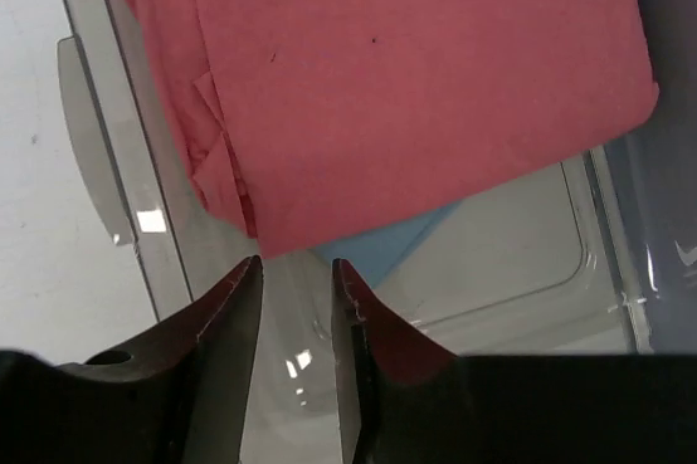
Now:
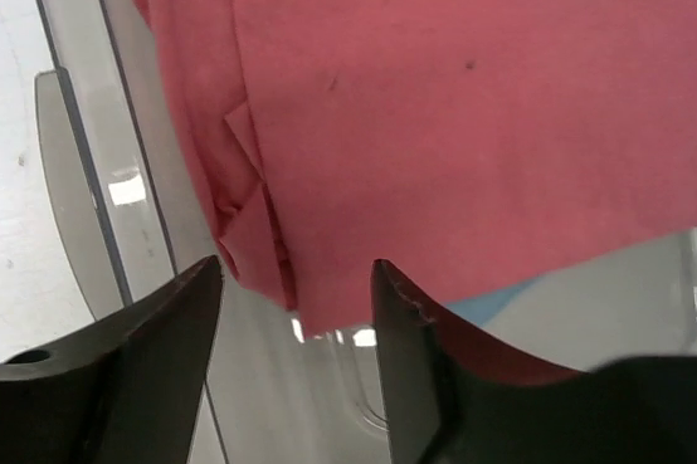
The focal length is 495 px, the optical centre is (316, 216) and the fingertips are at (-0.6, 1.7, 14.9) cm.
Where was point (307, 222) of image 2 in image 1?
[262, 158]
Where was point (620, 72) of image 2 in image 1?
[487, 41]
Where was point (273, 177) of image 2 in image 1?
[232, 128]
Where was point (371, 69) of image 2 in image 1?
[301, 45]
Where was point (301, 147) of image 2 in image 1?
[255, 104]
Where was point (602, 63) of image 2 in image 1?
[471, 35]
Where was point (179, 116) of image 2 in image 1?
[159, 81]
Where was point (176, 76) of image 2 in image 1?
[157, 51]
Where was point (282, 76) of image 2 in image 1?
[236, 51]
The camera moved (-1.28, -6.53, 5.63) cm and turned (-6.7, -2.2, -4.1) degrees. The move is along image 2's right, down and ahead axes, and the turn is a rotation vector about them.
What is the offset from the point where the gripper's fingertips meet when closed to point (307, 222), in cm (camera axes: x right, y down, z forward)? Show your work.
Match in image 1: (262, 158)
Lens distortion: small
Without the rotation = (262, 158) rotated by (6.7, 2.2, 4.1) degrees = (287, 95)
Shift in y = 95 − 222 = -127 px
Pixels from centre = 95 − 216 = -121 px
Depth = (focal length × move down − pixels from centre × move ahead) / shift = (495 × (-6.53) − (-121) × 5.63) / (-127) = (-3232.35 − (-681.23)) / (-127) = -2551.12 / (-127) = 20.1 cm
Right of the camera = (x − centre x) × depth / focal length = (307 − 316) × 20.1 / 495 = -0.4 cm
Down from the camera = (y − centre y) × depth / focal length = (222 − 216) × 20.1 / 495 = 0.2 cm
Offset = (right, down, depth) − fingertips = (-0.4, 0.2, 20.1) − (-0.6, 1.7, 14.9) = (0.2, -1.5, 5.2) cm
Between the fingers? no
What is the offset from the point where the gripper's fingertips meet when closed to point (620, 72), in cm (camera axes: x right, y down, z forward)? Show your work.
Match in image 1: (487, 41)
Lens distortion: small
Without the rotation = (487, 41) rotated by (6.7, 2.2, 4.1) degrees = (533, -16)
Shift in y = -16 − 72 = -88 px
Pixels from centre = -16 − 216 = -232 px
Depth = (focal length × move down − pixels from centre × move ahead) / shift = (495 × (-6.53) − (-232) × 5.63) / (-88) = (-3232.35 − (-1306.16)) / (-88) = -1926.19 / (-88) = 21.9 cm
Right of the camera ≈ 13.7 cm
Down from the camera ≈ -6.4 cm
Offset = (right, down, depth) − fingertips = (13.7, -6.4, 21.9) − (-0.6, 1.7, 14.9) = (14.3, -8.1, 7.0) cm
Between the fingers? no
